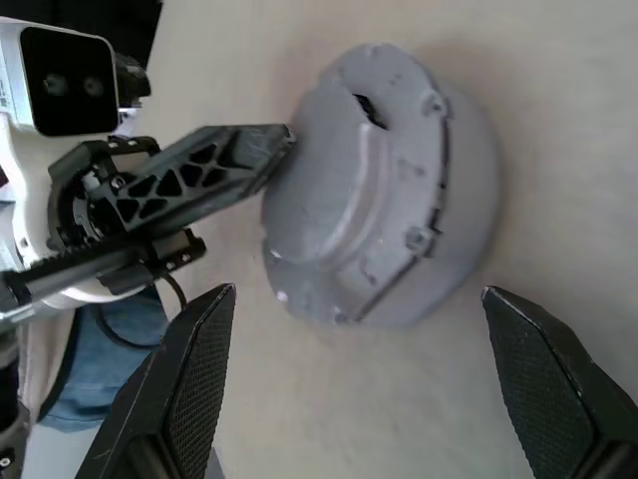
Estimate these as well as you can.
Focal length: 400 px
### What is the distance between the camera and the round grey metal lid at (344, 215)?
Somewhere near 10.3 cm.

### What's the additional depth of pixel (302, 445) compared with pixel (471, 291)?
Around 5.7 cm, I think.

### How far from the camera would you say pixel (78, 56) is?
Around 15.5 cm.

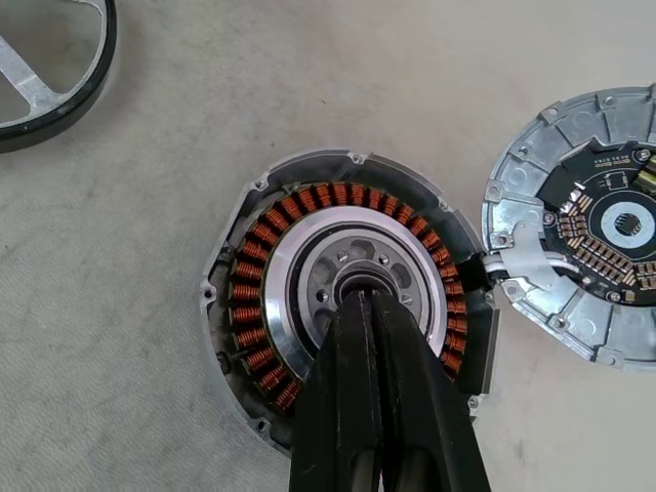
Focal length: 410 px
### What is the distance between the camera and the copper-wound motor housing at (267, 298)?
Somewhere near 10.6 cm.

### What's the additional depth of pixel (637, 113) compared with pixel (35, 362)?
Around 2.9 cm, I think.

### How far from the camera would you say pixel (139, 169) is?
Around 12.9 cm.

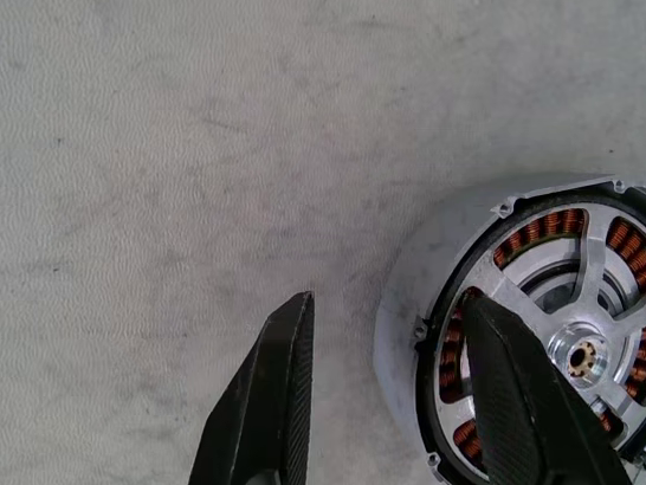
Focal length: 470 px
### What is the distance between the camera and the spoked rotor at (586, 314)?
Somewhere near 10.9 cm.

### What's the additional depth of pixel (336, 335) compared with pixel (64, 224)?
Around 2.2 cm, I think.

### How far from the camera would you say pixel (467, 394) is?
Around 10.5 cm.

